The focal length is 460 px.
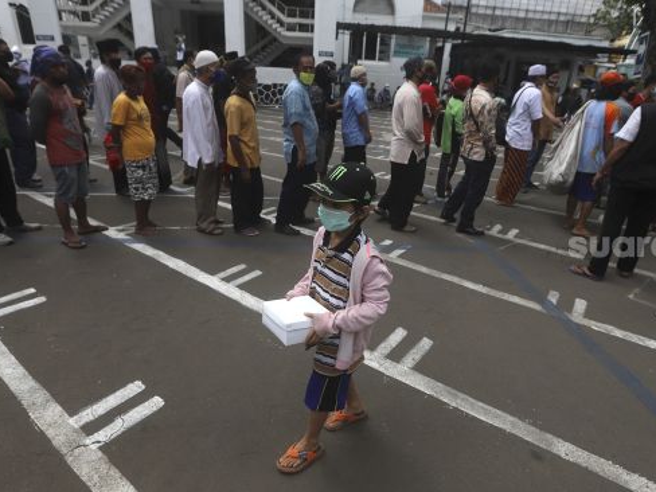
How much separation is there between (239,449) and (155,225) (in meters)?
3.88

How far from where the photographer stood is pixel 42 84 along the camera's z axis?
14.7 feet

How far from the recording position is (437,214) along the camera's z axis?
268 inches

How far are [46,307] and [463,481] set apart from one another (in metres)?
3.48

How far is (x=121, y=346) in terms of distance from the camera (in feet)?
11.3

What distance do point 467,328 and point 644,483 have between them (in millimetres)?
1619

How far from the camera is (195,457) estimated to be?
99.4 inches

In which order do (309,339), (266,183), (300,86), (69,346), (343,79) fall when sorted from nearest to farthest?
1. (309,339)
2. (69,346)
3. (300,86)
4. (266,183)
5. (343,79)

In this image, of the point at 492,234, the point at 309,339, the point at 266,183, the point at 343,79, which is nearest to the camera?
the point at 309,339

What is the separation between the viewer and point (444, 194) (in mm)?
7631

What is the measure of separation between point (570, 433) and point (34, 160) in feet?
25.3

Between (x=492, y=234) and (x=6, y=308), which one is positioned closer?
(x=6, y=308)

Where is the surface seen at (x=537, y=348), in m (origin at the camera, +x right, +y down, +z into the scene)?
(1.65, 0.81, 3.60)

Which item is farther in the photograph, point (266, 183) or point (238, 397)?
point (266, 183)

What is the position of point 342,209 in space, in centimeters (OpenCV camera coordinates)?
(7, -17, 208)

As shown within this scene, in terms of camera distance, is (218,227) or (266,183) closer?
(218,227)

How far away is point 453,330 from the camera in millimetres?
3806

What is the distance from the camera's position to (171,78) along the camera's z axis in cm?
692

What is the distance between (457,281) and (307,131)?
2385 mm

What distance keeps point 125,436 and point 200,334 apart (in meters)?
1.08

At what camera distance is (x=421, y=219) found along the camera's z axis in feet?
21.4

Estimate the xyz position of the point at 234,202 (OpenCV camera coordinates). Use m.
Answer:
(-1.10, -0.52, 5.55)

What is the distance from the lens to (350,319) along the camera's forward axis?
2019mm
